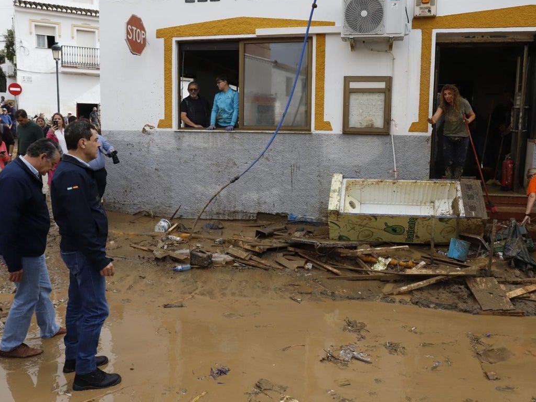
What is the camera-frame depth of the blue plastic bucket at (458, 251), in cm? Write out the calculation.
Edges: (461, 239), (456, 260)
True size across the view: about 27.3 cm
Apparent size = sqrt((461 - 456)^2 + (260 - 239)^2) = 22 px
Focal length: about 510 px
Depth = focal length * true size / apparent size = 510 * 27.3 / 22 = 632.9 cm
